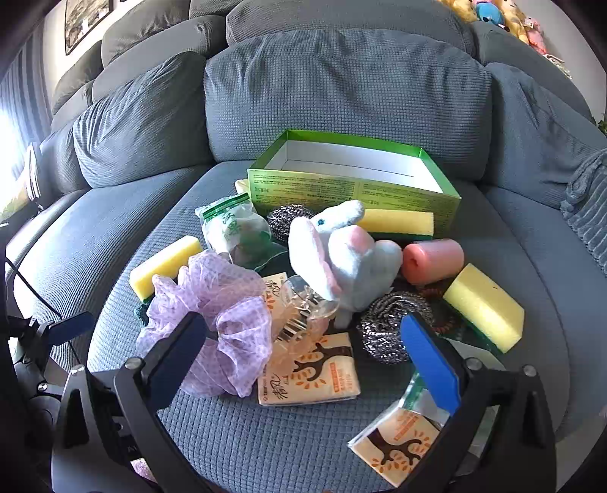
dist point 485,201 to point 283,92 (centimeters)?
49.1 cm
Judge whether point 485,201 lies more than 97 cm away from the camera. True or false?
false
Guess how far point 331,253 is from the lens. Answer in centimeters.
16.6 cm
please estimate depth for point 371,257
Answer in centimeters.
16.6 cm
For my depth test, please say which of point 283,92 and point 435,364 is the farther object.
point 283,92
Report the depth value at point 466,365. Answer in centimeters.
6.2 cm
If you measured straight from point 371,257 to point 435,364 with a ruler, what would you get (centimeters)?
10.1 cm
